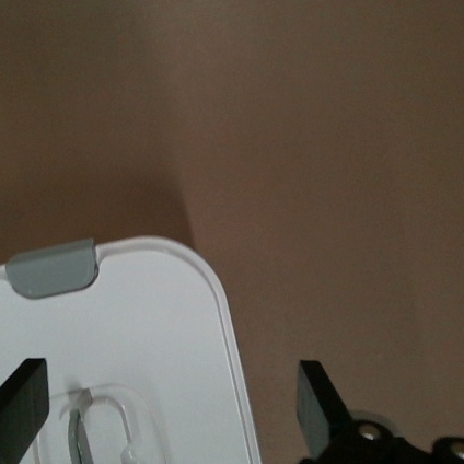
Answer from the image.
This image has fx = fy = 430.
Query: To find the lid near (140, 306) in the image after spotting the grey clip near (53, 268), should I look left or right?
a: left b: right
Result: b
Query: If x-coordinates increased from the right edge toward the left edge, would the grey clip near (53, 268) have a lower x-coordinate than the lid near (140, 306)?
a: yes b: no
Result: b
